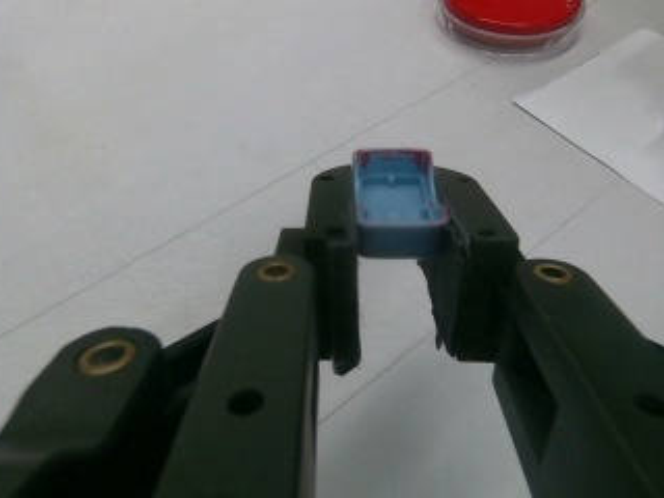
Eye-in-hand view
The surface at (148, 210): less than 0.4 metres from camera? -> Yes.
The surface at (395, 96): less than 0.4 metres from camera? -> Yes.
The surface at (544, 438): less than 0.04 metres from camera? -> No.
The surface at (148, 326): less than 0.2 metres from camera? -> Yes.
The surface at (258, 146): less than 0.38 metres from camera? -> Yes.
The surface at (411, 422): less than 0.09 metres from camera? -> No.
